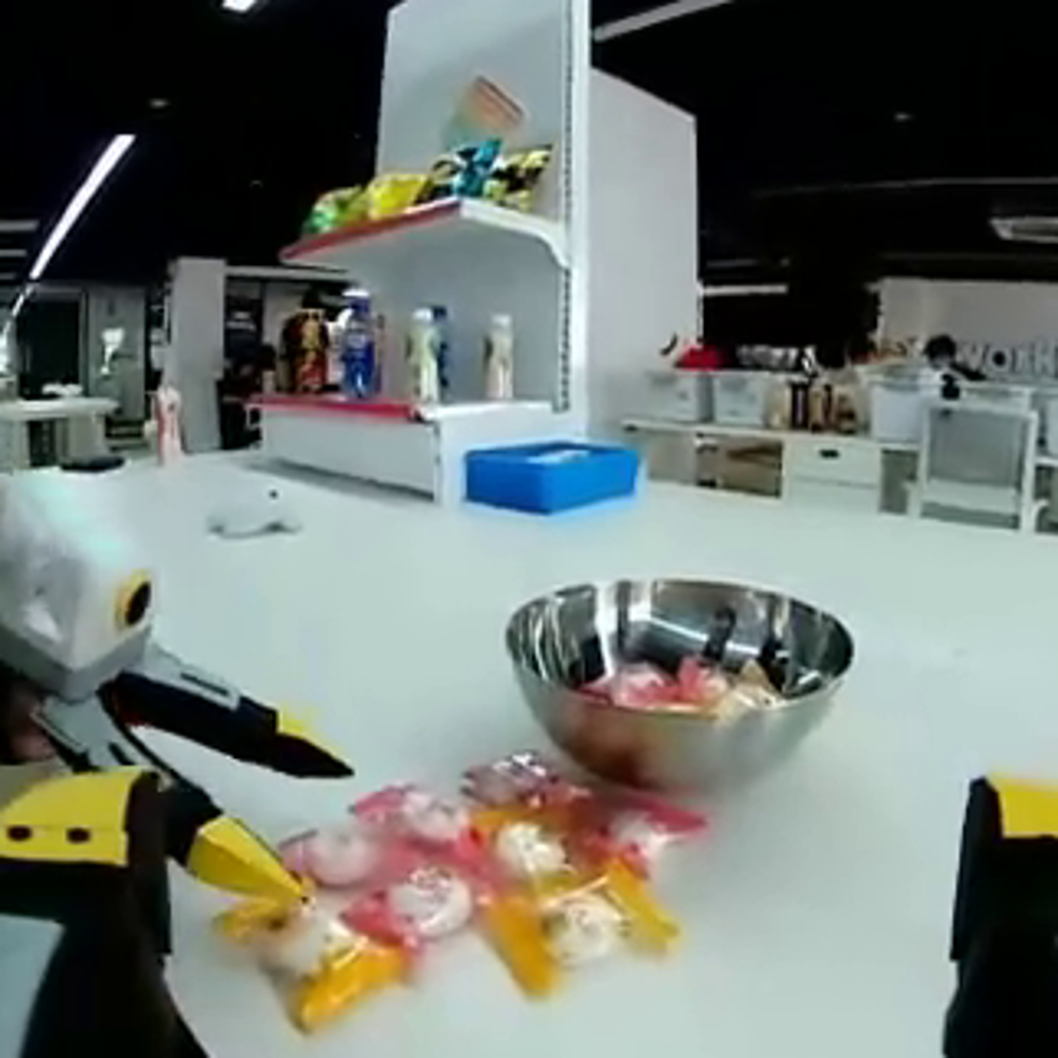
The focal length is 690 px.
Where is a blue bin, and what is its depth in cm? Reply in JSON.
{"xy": [560, 474], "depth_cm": 112.9}
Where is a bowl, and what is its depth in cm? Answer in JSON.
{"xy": [566, 639], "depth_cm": 42.7}
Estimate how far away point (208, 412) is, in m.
7.05
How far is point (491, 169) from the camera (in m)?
1.27
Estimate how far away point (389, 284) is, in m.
1.63
